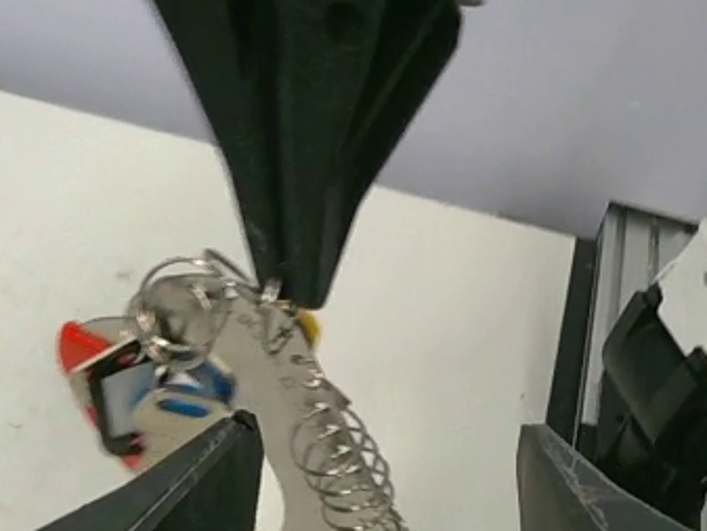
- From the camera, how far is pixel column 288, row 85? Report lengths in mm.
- 161 millimetres.
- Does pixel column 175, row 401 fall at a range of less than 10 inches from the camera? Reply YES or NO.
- YES.
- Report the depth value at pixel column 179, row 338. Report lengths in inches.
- 8.3 inches.
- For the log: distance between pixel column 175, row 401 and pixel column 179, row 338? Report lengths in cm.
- 2.0 centimetres.
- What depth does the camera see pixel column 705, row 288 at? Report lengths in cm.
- 37.8 centimetres.
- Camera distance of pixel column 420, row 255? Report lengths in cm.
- 66.0 centimetres.
